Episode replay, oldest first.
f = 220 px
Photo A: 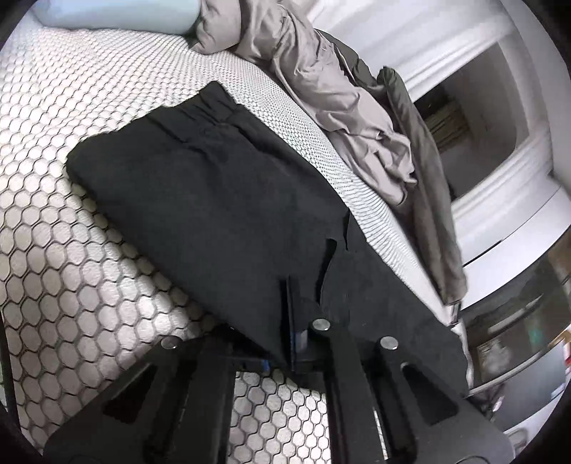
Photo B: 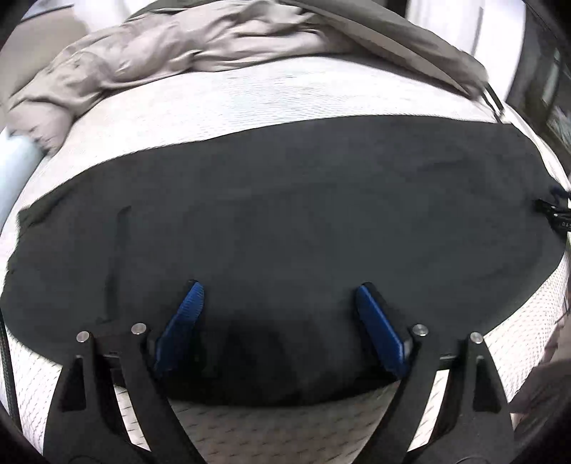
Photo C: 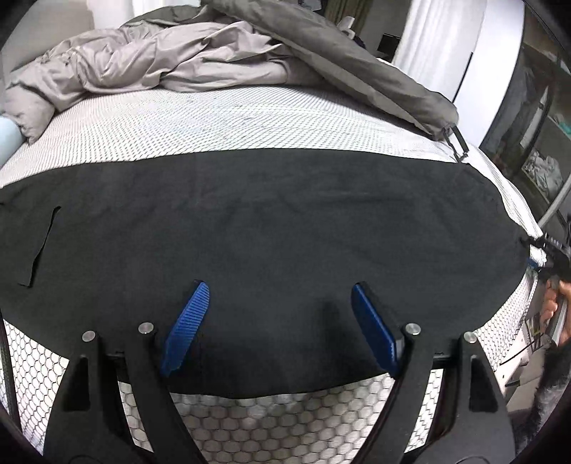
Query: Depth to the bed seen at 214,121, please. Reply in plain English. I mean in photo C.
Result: Maybe 357 mm.
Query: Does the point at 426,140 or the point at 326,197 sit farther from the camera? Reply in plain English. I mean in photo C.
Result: I'd go with the point at 426,140.
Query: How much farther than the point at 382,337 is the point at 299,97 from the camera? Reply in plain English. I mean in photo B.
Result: 214 mm, approximately.
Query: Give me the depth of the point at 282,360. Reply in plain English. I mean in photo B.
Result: The camera is 107 mm from the point at 282,360.
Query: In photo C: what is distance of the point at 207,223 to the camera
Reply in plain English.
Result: Looks like 186 mm.
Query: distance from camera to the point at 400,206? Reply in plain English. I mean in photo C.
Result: Depth: 251 mm.
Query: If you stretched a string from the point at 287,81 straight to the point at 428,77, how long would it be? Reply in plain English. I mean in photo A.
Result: Straight line: 1381 mm.
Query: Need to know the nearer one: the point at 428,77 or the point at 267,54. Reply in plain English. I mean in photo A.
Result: I'd say the point at 267,54.
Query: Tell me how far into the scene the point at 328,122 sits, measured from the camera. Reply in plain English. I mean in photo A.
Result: I'd estimate 613 mm.
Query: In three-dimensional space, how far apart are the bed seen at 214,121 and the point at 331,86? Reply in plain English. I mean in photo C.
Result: Close to 496 mm.
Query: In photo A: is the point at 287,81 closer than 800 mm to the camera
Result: Yes
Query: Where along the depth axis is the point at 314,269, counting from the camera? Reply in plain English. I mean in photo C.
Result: It's about 176 mm away.
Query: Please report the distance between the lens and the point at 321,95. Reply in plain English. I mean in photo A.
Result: Roughly 572 mm.
